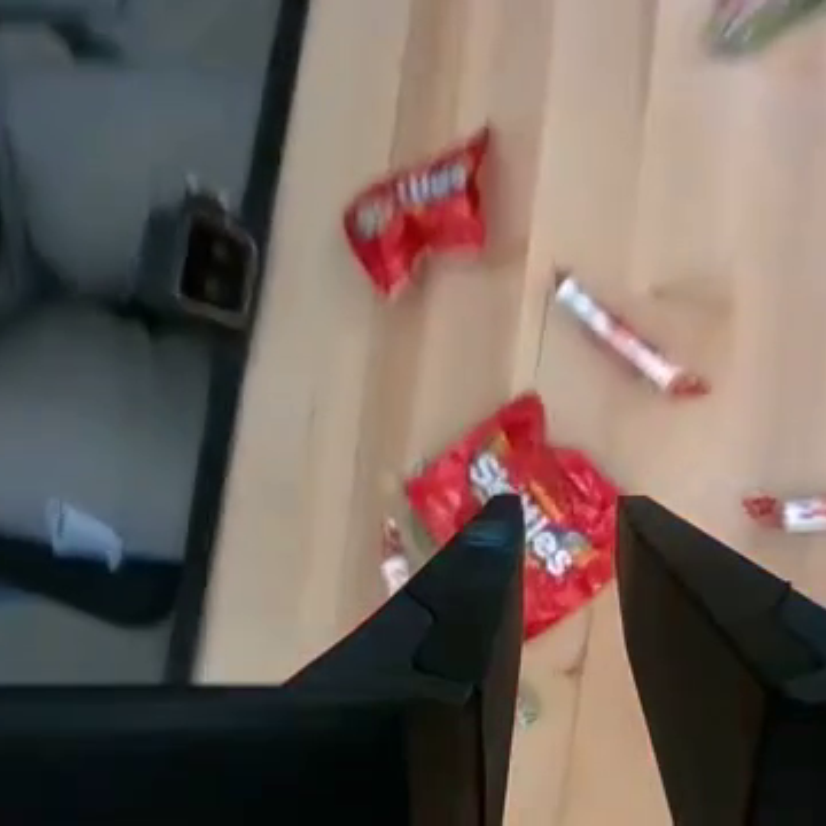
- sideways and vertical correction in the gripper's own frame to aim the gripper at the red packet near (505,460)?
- 1.4 cm left and 7.1 cm down
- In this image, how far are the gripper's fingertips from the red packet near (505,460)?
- 19.5 cm
